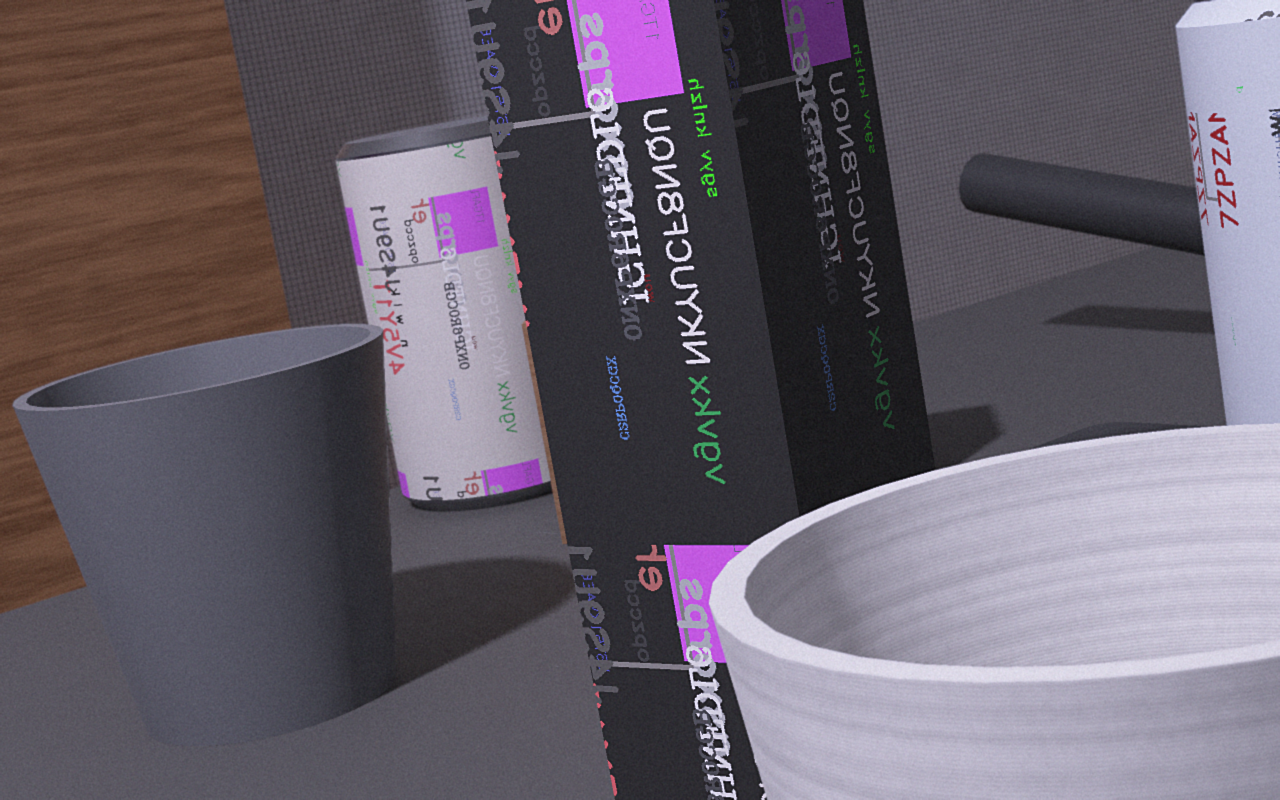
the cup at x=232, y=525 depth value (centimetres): 46.7
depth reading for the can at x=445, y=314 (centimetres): 66.7
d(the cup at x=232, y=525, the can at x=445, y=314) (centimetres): 21.0
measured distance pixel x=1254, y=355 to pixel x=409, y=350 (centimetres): 29.9
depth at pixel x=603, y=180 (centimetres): 30.1
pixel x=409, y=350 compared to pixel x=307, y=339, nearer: pixel x=307, y=339
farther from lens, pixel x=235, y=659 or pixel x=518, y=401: pixel x=518, y=401
